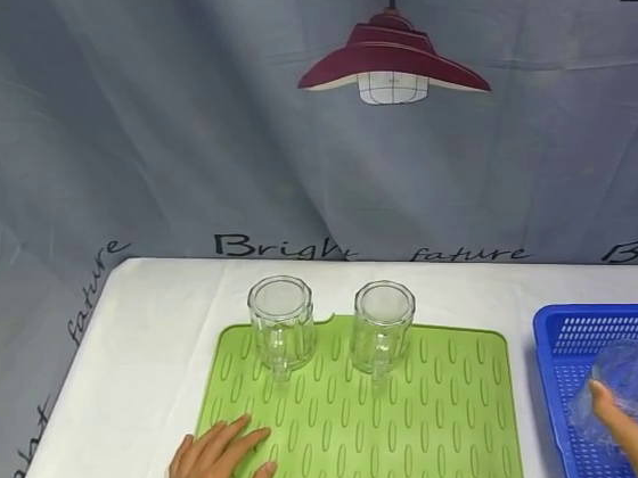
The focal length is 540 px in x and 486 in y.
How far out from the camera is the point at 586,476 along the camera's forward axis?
20.31 inches

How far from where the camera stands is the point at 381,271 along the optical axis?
2.818 feet

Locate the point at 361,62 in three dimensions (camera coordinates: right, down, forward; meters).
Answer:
(0.044, -0.200, 0.559)

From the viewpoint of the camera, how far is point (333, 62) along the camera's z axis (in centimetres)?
55.7

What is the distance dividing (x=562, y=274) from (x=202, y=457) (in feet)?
1.984

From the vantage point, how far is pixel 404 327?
0.668 m

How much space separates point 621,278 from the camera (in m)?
0.819

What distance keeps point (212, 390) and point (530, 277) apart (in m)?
0.509

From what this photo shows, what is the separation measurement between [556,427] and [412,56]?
471mm

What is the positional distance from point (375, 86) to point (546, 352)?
1.319ft

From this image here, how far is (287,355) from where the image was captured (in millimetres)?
729

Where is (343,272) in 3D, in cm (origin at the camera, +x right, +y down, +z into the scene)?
(3.9, 5.9, 86.1)

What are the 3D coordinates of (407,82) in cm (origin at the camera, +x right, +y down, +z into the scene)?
(9.5, -18.8, 58.3)

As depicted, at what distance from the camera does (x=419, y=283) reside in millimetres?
848

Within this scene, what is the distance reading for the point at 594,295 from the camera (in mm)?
789

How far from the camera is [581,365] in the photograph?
0.603m

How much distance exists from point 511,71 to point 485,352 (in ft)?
1.384
